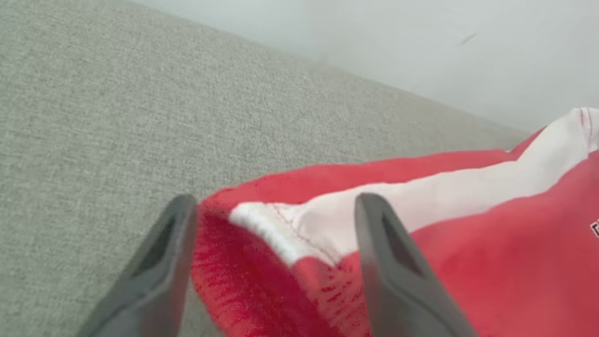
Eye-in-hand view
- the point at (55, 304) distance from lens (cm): 12
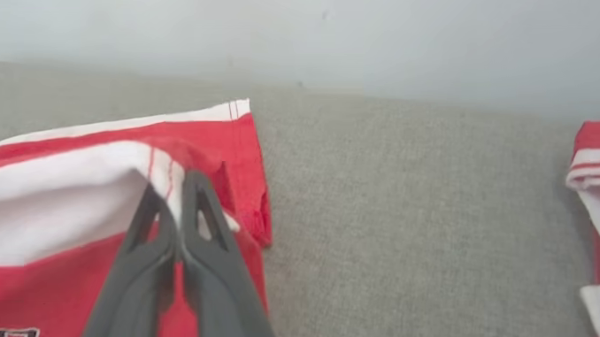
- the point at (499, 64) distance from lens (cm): 47
